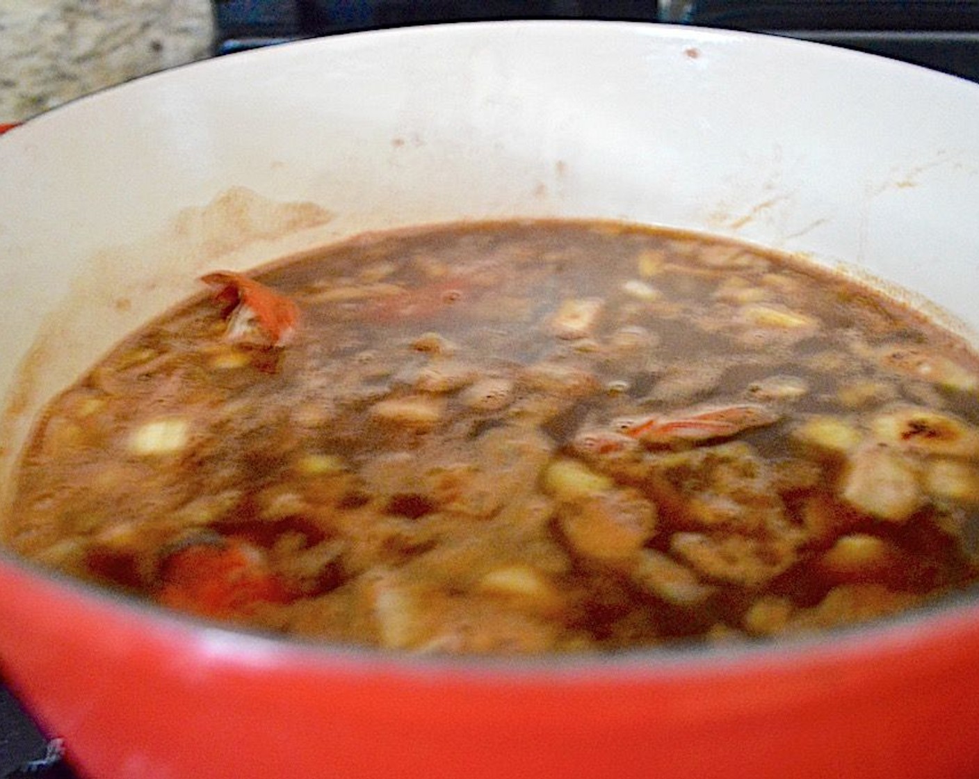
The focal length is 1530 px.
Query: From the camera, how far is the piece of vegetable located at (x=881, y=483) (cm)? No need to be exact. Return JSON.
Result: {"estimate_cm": 34}
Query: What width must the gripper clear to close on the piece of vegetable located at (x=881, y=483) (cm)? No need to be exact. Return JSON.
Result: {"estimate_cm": 2}
